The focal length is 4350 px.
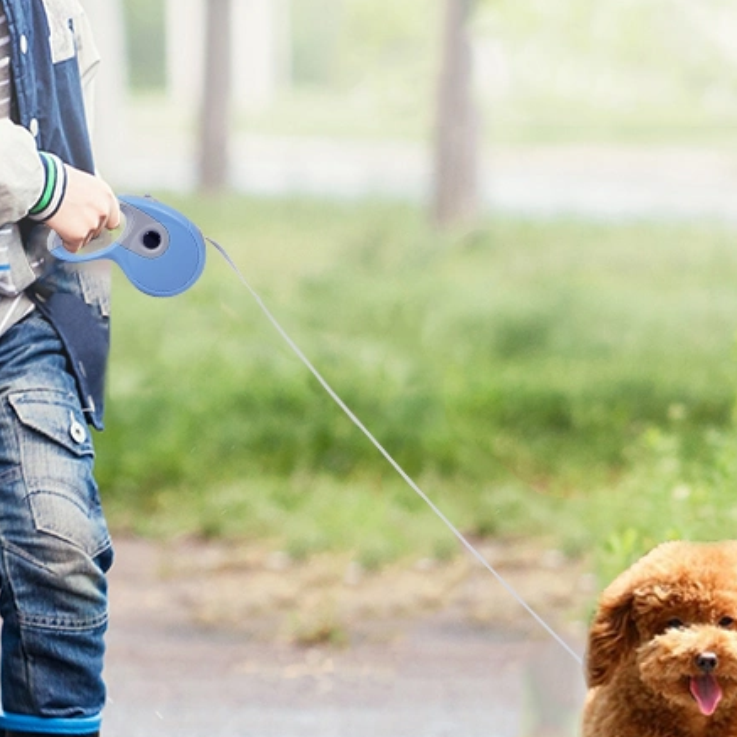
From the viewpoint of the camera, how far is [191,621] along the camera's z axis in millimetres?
11900

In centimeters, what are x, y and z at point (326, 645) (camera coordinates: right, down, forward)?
(-11, 72, 1137)

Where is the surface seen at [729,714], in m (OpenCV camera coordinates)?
(0.51, 0.49, 6.18)

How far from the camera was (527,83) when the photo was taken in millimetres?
19803

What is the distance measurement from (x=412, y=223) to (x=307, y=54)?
4.40 ft

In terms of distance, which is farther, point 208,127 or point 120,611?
point 208,127

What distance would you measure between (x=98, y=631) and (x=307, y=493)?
809 cm

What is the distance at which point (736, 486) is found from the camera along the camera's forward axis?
9634mm

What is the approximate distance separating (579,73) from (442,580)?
742cm

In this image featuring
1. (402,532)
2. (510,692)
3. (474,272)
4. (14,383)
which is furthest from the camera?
(474,272)

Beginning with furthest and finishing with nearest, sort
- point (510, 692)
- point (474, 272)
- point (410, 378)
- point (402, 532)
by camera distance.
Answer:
point (474, 272)
point (410, 378)
point (402, 532)
point (510, 692)

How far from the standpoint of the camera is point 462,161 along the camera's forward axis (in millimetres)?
19728

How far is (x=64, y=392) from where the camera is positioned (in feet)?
20.7

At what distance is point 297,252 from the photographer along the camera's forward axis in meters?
20.0

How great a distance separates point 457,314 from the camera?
1843cm

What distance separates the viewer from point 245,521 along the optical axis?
44.8ft

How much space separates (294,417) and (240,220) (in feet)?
18.5

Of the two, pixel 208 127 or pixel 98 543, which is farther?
pixel 208 127

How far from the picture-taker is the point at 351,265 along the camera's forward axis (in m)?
19.6

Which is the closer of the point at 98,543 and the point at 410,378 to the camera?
the point at 98,543

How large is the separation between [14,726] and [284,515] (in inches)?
295

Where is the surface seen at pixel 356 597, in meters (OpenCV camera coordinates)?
(-0.03, 0.65, 12.26)

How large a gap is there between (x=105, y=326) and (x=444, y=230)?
43.1ft
